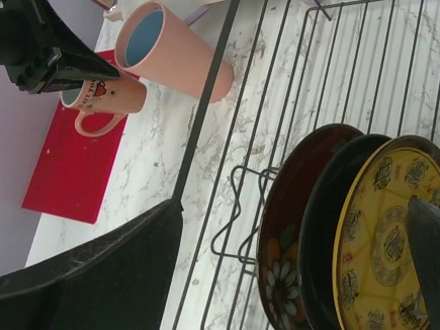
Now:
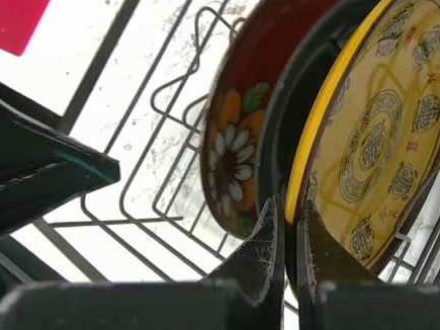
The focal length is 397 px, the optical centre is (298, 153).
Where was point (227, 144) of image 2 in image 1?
[276, 276]
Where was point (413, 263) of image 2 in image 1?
out of view
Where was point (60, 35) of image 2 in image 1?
[123, 200]
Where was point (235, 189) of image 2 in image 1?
[290, 307]
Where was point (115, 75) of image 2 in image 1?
hidden
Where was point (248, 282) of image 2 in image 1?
on the gripper
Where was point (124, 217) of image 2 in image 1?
out of view
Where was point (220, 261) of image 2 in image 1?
out of view
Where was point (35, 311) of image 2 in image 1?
on the gripper
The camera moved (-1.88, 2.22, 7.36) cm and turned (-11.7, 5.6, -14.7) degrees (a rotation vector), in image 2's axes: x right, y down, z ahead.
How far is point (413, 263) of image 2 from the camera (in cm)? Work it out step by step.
In image 1: out of view, so can't triangulate
Depth ≈ 26.1 cm
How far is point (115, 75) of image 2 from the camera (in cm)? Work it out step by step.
In image 1: hidden, so can't triangulate
Depth ≈ 41.8 cm
